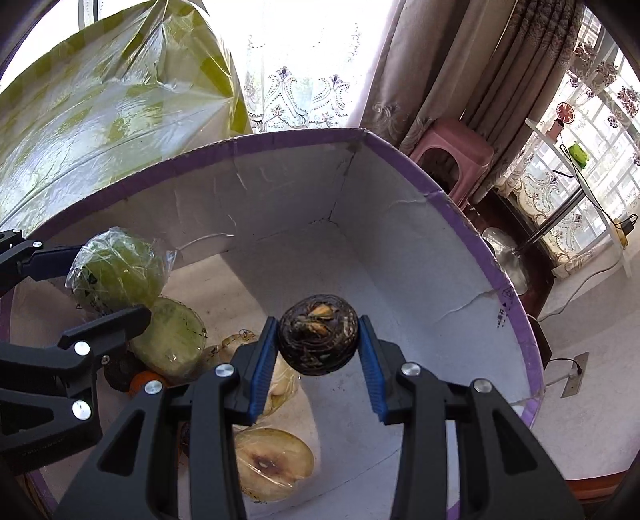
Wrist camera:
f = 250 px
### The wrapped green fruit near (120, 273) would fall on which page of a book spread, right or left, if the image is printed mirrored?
Right

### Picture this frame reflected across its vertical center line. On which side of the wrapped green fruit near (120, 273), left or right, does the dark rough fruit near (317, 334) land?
Left

